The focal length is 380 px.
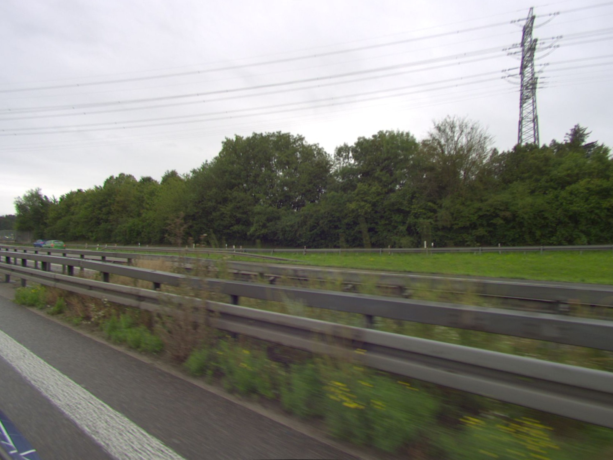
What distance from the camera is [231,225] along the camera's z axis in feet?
188

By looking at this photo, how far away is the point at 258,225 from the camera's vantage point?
2099 inches

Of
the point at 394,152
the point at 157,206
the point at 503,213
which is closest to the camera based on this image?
the point at 503,213

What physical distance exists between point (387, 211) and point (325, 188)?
14.3 meters

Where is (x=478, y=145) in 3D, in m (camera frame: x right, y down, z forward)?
(18.25, -8.76, 40.85)

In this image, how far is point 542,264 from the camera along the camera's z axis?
24741 mm

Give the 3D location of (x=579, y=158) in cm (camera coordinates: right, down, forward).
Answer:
(2680, -680, 3802)

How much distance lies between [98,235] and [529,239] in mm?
76169

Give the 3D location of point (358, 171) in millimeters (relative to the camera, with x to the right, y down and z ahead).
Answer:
(6576, -7285, 48694)

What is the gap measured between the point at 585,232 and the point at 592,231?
2.30 feet

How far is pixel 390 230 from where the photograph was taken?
44112 mm

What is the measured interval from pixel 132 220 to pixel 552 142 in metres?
67.2

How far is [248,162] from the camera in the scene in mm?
60827

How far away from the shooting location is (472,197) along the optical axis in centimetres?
4014

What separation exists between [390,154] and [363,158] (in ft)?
18.6

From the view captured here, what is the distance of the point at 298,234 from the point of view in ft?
163

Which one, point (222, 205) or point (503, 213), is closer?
point (503, 213)

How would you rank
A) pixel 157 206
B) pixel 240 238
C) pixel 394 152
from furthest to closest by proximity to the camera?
1. pixel 157 206
2. pixel 240 238
3. pixel 394 152

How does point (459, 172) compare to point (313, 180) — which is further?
point (313, 180)

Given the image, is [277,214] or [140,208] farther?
[140,208]

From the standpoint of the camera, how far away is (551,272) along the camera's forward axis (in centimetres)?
2252

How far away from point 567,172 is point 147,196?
217 feet

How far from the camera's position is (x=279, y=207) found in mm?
57028
